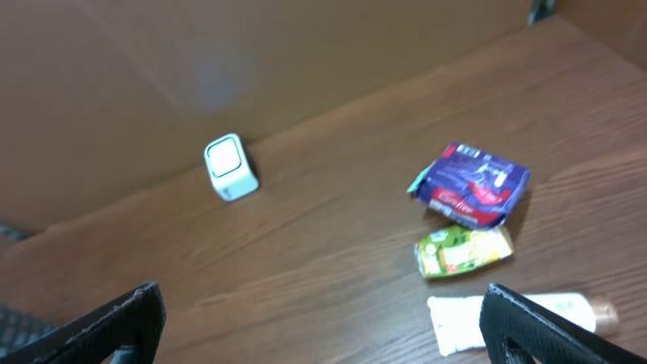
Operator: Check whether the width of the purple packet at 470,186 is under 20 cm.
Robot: Yes
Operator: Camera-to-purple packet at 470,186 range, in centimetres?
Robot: 47.3 cm
